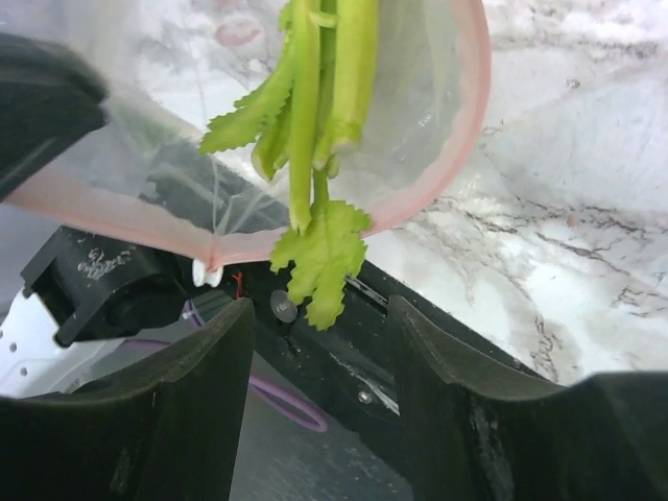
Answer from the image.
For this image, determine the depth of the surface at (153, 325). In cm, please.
31.5 cm.
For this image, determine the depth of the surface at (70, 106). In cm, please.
9.2 cm.
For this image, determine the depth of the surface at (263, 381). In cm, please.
40.5 cm.
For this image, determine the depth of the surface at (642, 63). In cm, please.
18.1 cm.
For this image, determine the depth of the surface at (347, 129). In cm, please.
16.9 cm.
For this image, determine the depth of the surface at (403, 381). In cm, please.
12.0 cm.
